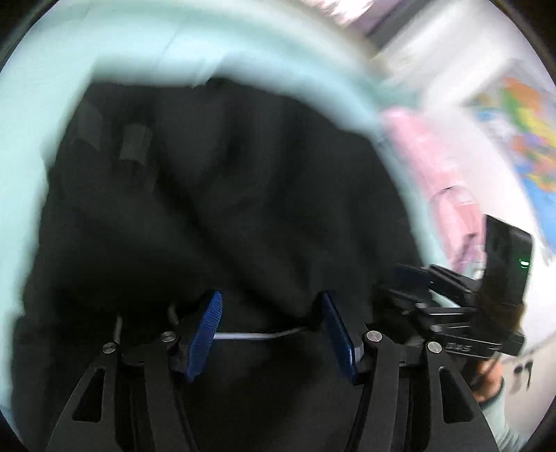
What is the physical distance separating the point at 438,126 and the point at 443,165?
453 mm

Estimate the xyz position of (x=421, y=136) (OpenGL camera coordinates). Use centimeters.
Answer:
(58.8, 40.1, -63.6)

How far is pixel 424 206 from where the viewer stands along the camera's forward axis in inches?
21.00

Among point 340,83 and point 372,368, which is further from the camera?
point 340,83

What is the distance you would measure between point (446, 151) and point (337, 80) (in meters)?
0.663

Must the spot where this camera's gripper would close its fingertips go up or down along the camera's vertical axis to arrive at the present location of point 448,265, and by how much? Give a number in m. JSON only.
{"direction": "down", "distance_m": 0.048}

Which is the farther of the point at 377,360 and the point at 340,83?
the point at 340,83

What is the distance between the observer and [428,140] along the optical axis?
24.94 inches

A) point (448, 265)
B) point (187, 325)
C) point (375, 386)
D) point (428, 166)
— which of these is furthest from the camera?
point (428, 166)

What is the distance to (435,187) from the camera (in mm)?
543

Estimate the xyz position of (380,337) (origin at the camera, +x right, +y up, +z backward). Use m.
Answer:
(0.043, -0.040, -0.072)

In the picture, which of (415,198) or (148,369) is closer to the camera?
(148,369)

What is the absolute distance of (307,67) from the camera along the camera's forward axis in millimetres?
568

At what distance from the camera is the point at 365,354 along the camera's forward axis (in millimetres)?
69

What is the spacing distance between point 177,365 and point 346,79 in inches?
40.82

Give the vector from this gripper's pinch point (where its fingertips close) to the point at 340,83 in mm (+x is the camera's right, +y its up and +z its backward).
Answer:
(257, 633, -521)

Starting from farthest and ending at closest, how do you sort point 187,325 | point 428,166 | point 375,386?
point 428,166, point 187,325, point 375,386

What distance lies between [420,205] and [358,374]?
626mm

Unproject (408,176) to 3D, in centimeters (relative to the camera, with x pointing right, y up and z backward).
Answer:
(44.5, 20.2, -59.2)

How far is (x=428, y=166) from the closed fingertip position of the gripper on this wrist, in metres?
0.752

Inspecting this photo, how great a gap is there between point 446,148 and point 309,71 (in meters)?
0.798

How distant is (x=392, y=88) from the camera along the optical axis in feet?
2.234

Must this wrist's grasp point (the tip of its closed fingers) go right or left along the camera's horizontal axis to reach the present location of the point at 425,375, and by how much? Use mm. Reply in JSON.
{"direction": "right", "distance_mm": 54}

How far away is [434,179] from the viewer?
1.812 ft

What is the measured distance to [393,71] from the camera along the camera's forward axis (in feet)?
2.443

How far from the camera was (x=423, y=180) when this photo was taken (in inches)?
22.69

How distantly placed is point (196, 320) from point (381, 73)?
1.277 m
